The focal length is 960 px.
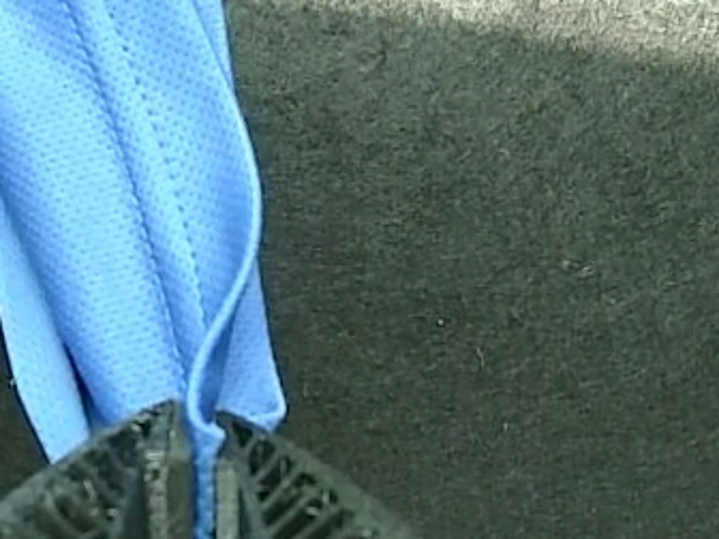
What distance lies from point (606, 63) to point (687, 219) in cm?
4.5

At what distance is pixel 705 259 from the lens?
0.856ft

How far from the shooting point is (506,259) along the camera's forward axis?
25.4 centimetres

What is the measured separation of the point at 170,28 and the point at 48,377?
59 mm

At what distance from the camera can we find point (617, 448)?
26.0 cm

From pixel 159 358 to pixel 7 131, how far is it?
4.4 cm

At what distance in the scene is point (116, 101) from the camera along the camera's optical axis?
0.150m

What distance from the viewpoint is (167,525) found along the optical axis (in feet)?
0.417

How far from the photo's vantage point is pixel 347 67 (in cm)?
24.6

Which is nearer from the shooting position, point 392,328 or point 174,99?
point 174,99

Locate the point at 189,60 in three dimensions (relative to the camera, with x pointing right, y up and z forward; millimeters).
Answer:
(-27, 34, 154)

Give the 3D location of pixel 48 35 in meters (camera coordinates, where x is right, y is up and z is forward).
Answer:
(-0.050, 0.038, 0.151)

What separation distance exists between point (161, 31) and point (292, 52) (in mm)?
94

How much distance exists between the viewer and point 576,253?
256 millimetres

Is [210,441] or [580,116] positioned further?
[580,116]

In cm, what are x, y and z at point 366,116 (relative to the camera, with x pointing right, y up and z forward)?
(0.2, 3.9, 24.7)

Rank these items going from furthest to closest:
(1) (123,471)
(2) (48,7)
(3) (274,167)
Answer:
(3) (274,167) → (2) (48,7) → (1) (123,471)

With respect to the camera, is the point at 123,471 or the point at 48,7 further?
the point at 48,7

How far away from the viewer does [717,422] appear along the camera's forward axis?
0.863 feet

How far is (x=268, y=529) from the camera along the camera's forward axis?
109 mm

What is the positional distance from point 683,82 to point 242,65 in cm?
11.2

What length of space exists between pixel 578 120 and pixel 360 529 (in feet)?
0.560

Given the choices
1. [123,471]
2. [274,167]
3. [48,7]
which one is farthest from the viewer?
[274,167]
